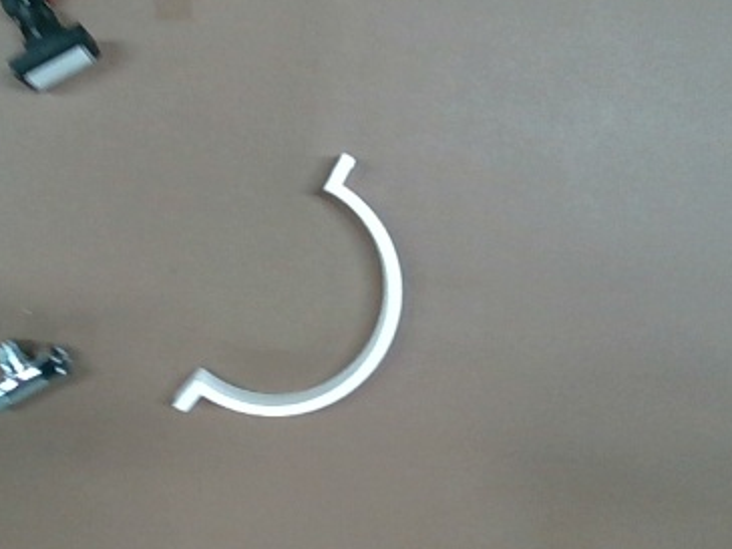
Pixel 636,226 appears at a camera distance of 53.9 centimeters.
In camera coordinates, pixel 228,296 has a depth of 50.7 centimeters.
The depth at pixel 346,531 is 53.5 centimeters.
The camera sees pixel 427,218 at a depth of 51.9 centimeters.
The camera is separated from pixel 103,240 by 49.1 centimeters.
The distance separating pixel 636,226 and pixel 346,531 is roughly 28.2 centimeters.
The photo places pixel 143,499 at a depth of 51.3 centimeters.
